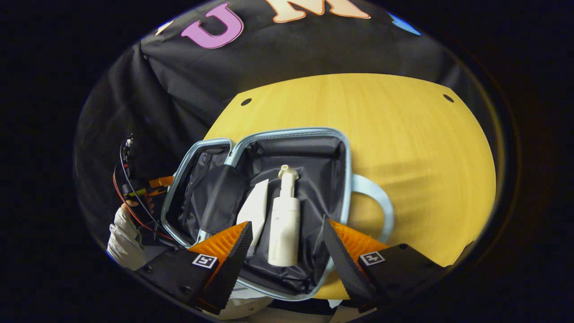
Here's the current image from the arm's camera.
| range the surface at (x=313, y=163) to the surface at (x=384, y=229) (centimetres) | 18.7 |
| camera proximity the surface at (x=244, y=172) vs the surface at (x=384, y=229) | surface at (x=384, y=229) |
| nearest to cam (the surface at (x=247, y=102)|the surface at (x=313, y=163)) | surface at (x=313, y=163) |
